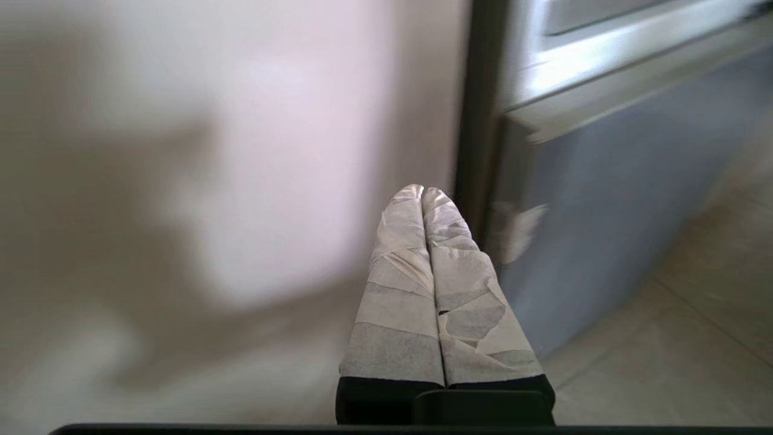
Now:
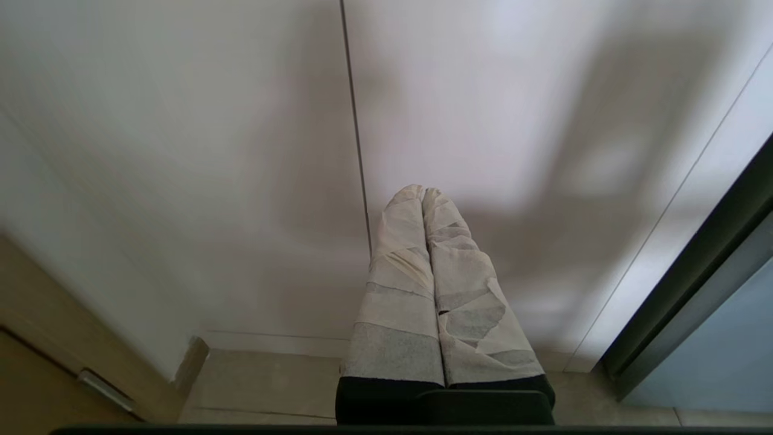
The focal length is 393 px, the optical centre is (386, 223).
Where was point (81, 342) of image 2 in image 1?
out of view
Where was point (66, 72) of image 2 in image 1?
out of view
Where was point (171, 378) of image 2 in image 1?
out of view
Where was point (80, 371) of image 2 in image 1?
out of view
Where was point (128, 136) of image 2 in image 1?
out of view
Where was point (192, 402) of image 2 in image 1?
out of view
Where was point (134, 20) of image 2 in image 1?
out of view
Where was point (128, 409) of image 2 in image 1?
out of view
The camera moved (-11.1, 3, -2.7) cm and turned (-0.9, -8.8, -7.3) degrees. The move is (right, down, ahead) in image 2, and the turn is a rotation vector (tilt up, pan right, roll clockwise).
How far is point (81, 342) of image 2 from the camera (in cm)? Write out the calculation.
In image 1: out of view, so can't triangulate
Depth ≈ 62.8 cm
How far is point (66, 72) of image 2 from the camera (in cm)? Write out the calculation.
In image 1: out of view, so can't triangulate
Depth ≈ 46.0 cm
